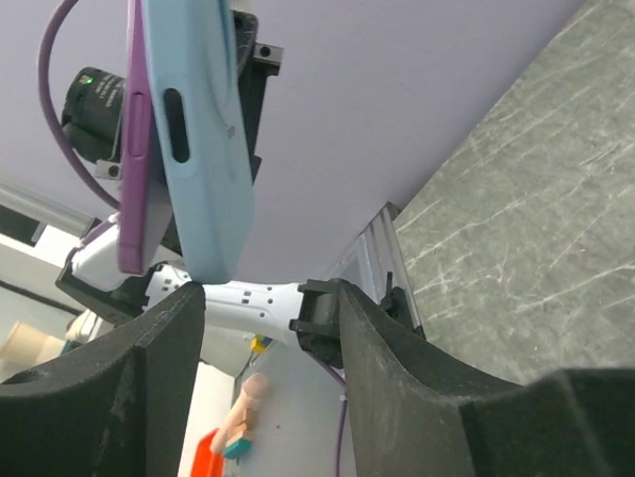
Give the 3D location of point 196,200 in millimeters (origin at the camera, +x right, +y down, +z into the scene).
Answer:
(-34, -11, 128)

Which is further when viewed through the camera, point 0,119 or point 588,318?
point 0,119

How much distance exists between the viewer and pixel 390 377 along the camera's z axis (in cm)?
7.5

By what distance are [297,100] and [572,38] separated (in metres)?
0.36

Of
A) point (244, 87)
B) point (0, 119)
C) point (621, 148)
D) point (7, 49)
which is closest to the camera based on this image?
point (244, 87)

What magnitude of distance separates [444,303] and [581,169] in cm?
20.7

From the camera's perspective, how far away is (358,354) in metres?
0.10

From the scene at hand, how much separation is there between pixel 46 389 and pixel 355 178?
72.7cm

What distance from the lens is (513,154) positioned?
1.905ft

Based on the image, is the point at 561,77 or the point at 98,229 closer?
the point at 98,229

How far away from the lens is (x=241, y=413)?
2.937ft

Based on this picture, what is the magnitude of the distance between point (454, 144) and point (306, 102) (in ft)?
0.78

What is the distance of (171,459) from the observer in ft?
0.35

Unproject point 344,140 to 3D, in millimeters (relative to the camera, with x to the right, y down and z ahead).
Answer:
(40, -155, 729)

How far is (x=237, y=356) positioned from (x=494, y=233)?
73.7 centimetres

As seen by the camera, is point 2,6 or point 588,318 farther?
point 2,6

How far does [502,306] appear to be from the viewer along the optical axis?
48.7 centimetres

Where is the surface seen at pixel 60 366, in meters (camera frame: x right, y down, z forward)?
(-0.045, 0.023, 0.078)

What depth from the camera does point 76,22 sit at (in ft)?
1.99

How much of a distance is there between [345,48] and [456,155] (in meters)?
0.22

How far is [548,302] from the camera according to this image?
1.447 feet

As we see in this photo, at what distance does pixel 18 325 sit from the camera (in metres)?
2.62

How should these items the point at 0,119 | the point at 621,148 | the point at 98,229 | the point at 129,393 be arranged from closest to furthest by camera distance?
the point at 129,393 → the point at 621,148 → the point at 98,229 → the point at 0,119
